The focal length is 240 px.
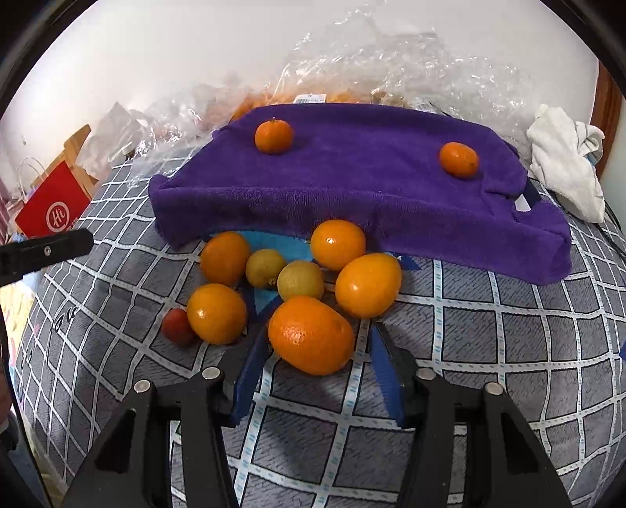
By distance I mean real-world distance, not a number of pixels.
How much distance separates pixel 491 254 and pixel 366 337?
0.100m

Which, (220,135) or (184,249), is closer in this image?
(184,249)

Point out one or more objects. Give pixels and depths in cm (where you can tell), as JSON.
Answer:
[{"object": "small red fruit", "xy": [178, 325], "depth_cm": 11.7}, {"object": "purple towel", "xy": [352, 184]}, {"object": "white rag", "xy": [563, 172]}]

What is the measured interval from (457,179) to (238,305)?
0.218 m

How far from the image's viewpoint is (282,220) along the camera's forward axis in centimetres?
15.5

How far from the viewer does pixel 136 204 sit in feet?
0.763

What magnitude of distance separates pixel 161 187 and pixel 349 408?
0.678 ft

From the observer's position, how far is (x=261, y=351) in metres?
0.096

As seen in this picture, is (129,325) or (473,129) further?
(473,129)

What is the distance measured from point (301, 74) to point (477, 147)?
0.298 meters

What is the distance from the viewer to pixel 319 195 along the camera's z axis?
0.140 meters

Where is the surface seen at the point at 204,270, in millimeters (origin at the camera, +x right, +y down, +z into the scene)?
(-71, 3, 139)

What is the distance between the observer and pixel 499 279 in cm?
13.2

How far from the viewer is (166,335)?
11.6 cm

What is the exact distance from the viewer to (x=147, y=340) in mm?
126

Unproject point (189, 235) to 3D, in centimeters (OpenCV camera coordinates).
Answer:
(-10.2, -2.4, 17.3)

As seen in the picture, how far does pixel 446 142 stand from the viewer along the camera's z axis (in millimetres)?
239

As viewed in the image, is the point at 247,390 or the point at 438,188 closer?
the point at 247,390
